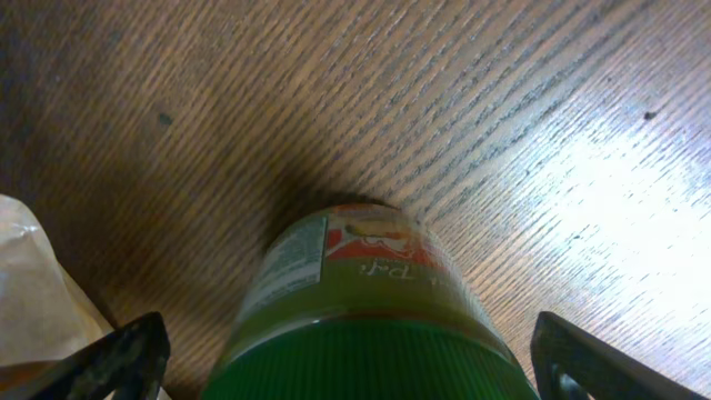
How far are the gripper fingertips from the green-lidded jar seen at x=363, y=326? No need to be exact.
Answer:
0.04 m
